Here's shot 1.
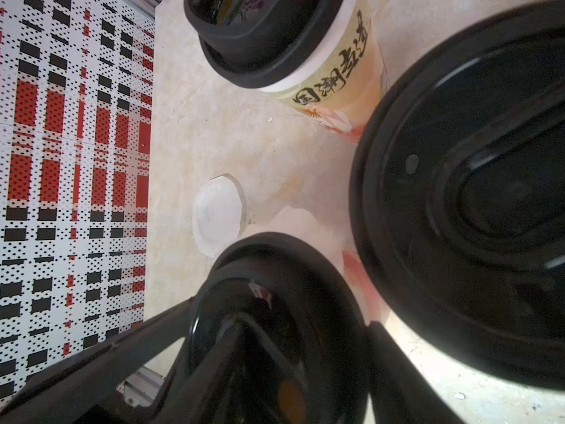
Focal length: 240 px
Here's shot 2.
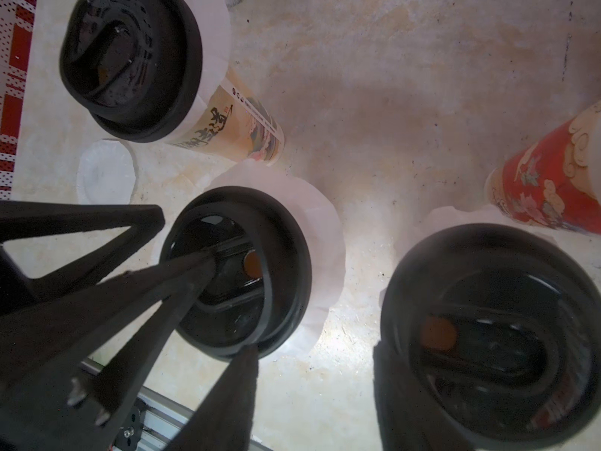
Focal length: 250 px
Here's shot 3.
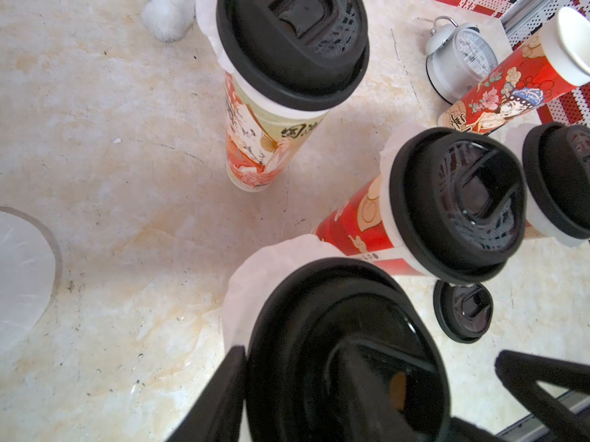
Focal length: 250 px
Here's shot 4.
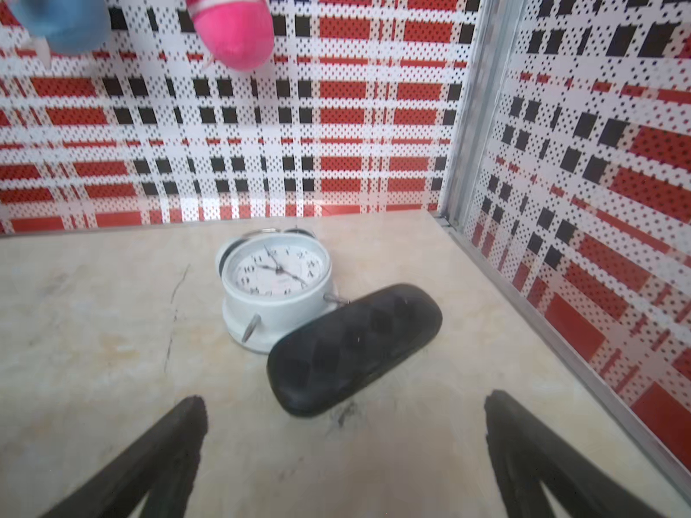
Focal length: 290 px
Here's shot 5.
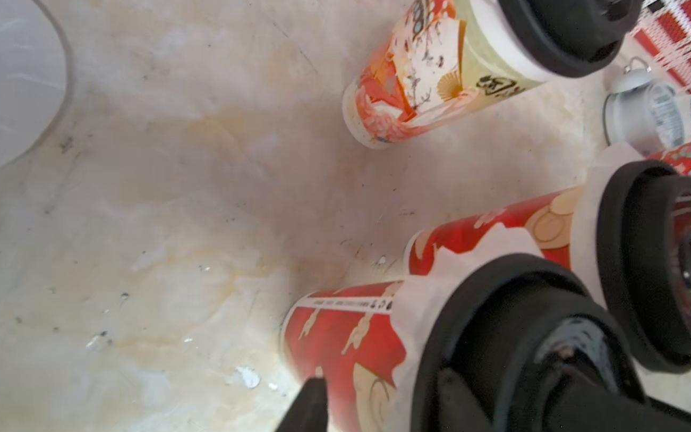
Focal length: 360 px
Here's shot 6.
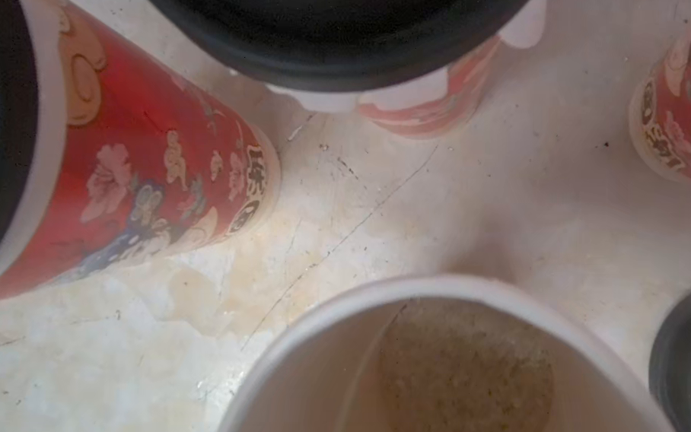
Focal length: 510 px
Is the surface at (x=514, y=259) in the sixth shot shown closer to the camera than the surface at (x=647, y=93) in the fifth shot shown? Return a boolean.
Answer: True
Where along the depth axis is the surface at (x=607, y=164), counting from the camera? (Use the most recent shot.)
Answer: 23.4 cm.
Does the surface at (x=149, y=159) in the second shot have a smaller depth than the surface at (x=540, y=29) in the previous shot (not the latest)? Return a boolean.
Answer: False
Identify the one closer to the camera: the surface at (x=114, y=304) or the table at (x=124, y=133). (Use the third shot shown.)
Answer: The surface at (x=114, y=304).
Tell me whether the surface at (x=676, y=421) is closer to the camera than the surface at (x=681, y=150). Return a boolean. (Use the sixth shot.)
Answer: False
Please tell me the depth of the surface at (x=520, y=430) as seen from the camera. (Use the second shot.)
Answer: 9.4 cm.
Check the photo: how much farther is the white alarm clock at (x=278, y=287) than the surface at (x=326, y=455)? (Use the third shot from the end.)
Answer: 6.2 cm.
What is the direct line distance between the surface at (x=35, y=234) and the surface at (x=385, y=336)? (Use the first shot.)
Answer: 56.4 cm.
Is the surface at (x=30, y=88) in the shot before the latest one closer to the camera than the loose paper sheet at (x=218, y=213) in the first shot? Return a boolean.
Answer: True
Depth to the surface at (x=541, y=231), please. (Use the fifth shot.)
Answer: 17.5 cm.
